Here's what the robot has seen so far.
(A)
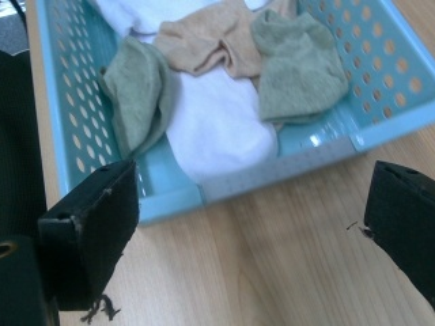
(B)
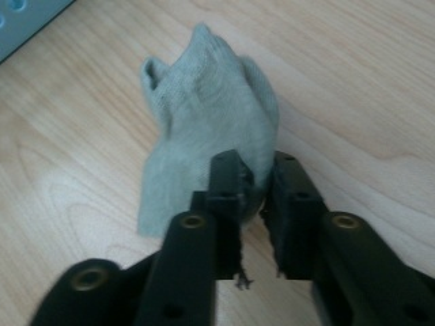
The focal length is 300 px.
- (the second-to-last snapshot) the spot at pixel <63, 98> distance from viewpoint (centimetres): 17.3
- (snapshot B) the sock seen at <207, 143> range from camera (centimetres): 11.2
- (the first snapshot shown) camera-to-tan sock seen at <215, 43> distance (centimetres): 23.7
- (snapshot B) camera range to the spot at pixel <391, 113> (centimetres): 14.6
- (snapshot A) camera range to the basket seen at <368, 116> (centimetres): 22.0
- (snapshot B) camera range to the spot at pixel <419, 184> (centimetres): 13.6
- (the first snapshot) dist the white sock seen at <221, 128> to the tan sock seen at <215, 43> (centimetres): 7.4
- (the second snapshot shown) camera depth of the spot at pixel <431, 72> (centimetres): 15.1
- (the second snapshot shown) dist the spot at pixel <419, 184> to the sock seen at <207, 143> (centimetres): 10.3
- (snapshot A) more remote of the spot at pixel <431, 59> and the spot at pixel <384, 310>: spot at pixel <384, 310>
